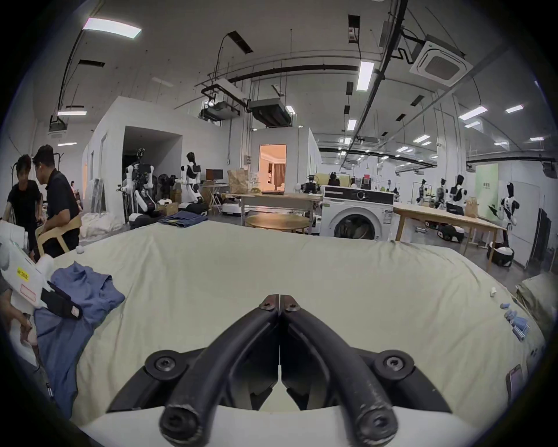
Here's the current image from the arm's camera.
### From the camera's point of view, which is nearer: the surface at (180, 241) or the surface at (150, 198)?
The surface at (180, 241)

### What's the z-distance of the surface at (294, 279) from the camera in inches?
18.3 inches

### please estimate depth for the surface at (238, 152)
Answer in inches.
229.5 inches

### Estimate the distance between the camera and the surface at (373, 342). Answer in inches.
9.0 inches

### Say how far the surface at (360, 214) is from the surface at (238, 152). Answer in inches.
226.7 inches

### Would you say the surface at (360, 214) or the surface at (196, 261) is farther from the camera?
The surface at (360, 214)

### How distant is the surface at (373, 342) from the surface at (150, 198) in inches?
131.0 inches

